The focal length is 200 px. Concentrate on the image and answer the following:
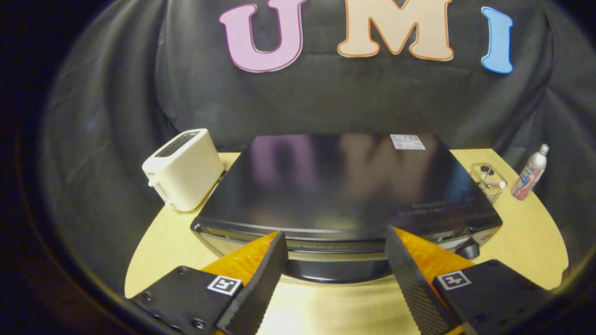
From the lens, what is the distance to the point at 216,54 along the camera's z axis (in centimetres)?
52.1

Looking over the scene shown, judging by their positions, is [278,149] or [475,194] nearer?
[475,194]

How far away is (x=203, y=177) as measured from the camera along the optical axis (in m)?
0.472

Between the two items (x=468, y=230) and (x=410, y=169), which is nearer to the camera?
(x=468, y=230)

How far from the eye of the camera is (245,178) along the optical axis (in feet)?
0.762

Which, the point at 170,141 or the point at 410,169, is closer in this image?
the point at 410,169

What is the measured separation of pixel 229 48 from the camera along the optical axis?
500mm

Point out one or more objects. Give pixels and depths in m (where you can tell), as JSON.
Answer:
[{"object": "black draped cloth", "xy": [333, 95], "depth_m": 0.532}, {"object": "small clear plastic box", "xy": [489, 180]}, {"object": "small white label", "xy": [408, 141], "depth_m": 0.254}]

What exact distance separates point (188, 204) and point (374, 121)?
584 mm

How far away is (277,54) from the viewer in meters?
0.485

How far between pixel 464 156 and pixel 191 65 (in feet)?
3.386

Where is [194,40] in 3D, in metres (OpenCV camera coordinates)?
(-0.416, -0.506, 0.496)

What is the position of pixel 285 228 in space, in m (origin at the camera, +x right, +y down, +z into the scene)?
(-0.012, 0.059, 0.163)

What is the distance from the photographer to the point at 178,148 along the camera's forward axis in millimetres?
428

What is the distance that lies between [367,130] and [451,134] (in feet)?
0.976

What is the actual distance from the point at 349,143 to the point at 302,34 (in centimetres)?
41.6

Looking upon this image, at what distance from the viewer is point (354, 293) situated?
24.5 centimetres

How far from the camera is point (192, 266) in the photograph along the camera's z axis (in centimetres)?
31.7
